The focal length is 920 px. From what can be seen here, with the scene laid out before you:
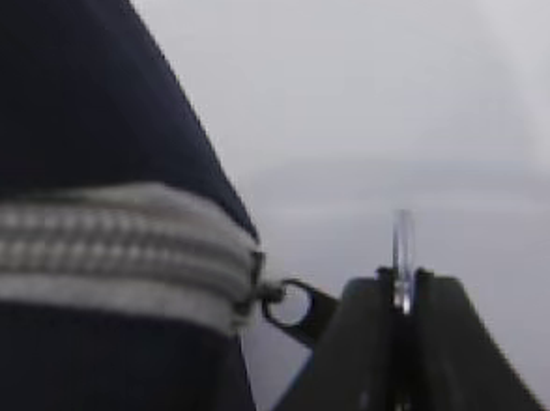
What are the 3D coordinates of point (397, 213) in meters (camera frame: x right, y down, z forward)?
(0.037, 0.003, 0.280)

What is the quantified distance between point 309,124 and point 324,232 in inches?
1.71

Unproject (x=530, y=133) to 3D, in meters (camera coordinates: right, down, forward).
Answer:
(0.083, -0.023, 0.293)

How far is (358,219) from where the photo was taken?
28.5 cm

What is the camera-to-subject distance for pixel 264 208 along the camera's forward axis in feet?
0.963

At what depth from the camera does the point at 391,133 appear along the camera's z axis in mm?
302

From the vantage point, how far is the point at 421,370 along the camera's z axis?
0.096m

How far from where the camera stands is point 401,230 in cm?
27.4

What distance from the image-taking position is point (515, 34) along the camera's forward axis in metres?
0.317

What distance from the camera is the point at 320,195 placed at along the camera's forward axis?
11.53 inches

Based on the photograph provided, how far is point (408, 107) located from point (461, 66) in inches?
1.00

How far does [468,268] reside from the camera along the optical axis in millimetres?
269

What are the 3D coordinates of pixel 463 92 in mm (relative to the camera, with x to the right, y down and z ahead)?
(64, -38, 306)

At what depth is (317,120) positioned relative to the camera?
0.310 meters
